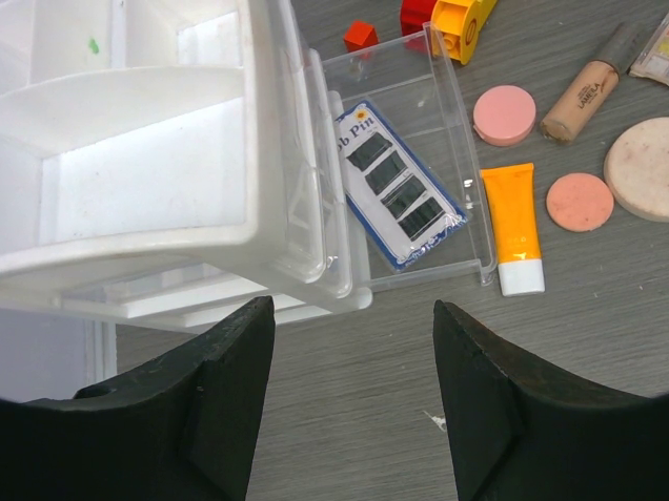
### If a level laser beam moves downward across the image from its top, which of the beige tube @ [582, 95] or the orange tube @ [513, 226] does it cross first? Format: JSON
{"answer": "the beige tube"}

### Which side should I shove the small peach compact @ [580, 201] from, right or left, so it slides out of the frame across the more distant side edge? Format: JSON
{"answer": "right"}

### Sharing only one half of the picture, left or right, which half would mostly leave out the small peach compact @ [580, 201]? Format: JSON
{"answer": "left"}

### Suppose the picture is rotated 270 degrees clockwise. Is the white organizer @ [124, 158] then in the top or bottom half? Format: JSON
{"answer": "bottom"}

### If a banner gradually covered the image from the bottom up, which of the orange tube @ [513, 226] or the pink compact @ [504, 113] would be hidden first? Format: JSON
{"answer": "the orange tube"}

